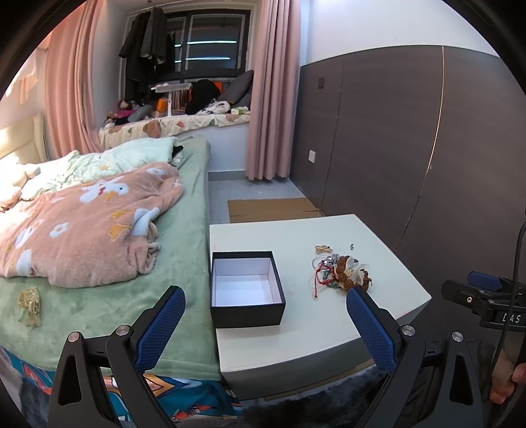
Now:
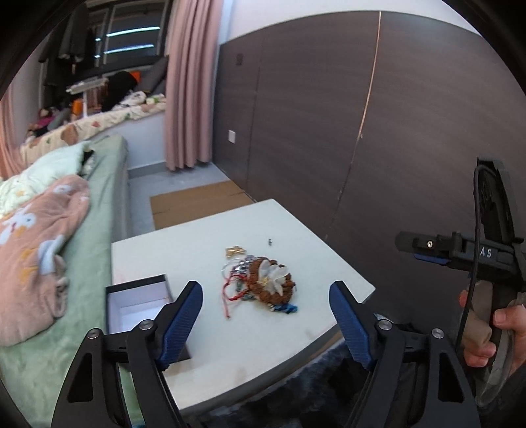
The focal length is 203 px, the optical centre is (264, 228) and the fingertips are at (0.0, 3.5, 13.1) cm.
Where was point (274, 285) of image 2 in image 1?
[358, 275]
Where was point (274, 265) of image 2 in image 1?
[357, 263]
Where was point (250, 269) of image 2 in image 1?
[337, 262]
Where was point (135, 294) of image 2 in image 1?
[236, 265]
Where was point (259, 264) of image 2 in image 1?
[346, 259]
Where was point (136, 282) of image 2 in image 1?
[241, 253]
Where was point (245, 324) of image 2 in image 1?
[329, 305]
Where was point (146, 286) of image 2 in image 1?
[250, 259]
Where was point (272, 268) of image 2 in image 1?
[355, 264]
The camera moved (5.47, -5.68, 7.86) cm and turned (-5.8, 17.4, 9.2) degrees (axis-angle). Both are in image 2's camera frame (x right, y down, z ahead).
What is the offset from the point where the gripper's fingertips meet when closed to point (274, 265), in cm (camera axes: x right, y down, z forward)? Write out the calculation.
In image 1: (357, 263)
Lens distortion: small
Without the rotation = (357, 263) rotated by (5.8, -17.4, -9.2) degrees = (292, 231)
Parallax in y = 231 - 265 = -34 px
Pixels from centre = 231 - 228 = 3 px
Depth = (focal length * move down - pixels from centre * move ahead) / parallax = (203 * (-5.68) - 3 * 7.86) / (-34) = (-1153.04 - 23.58) / (-34) = -1176.62 / (-34) = 34.6 cm
Right of the camera = (x - centre x) * depth / focal length = (274 - 264) * 34.6 / 203 = 1.7 cm
Down from the camera = (y - centre y) * depth / focal length = (265 - 228) * 34.6 / 203 = 6.3 cm
From the fingertips = (right, down, depth) - fingertips = (1.7, 6.3, 34.6) - (0.0, 3.5, 13.1) = (1.7, 2.8, 21.5) cm
Is that point where the fingertips would close? no
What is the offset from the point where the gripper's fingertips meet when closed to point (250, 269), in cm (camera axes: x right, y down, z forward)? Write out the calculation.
In image 1: (337, 262)
Lens distortion: small
Without the rotation = (337, 262) rotated by (5.8, -17.4, -9.2) degrees = (275, 233)
Parallax in y = 233 - 269 = -36 px
Pixels from centre = 233 - 228 = 5 px
Depth = (focal length * move down - pixels from centre * move ahead) / parallax = (203 * (-5.68) - 5 * 7.86) / (-36) = (-1153.04 - 39.3) / (-36) = -1192.34 / (-36) = 33.1 cm
Right of the camera = (x - centre x) * depth / focal length = (250 - 264) * 33.1 / 203 = -2.3 cm
Down from the camera = (y - centre y) * depth / focal length = (269 - 228) * 33.1 / 203 = 6.7 cm
From the fingertips = (right, down, depth) - fingertips = (-2.3, 6.7, 33.1) - (0.0, 3.5, 13.1) = (-2.3, 3.2, 20.0) cm
Is that point where the fingertips would close? no
